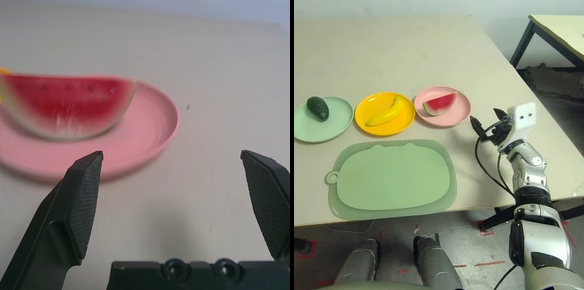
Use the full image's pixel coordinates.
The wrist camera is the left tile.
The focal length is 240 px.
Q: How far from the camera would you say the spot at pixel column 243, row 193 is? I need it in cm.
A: Approximately 22 cm.
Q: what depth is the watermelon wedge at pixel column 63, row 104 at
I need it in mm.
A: Approximately 226 mm.
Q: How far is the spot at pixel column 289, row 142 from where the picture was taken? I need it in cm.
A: Approximately 27 cm.
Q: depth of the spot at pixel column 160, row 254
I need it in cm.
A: Approximately 18 cm.
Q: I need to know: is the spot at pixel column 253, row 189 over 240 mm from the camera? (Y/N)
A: N.
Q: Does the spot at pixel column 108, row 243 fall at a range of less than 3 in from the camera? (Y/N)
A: N.
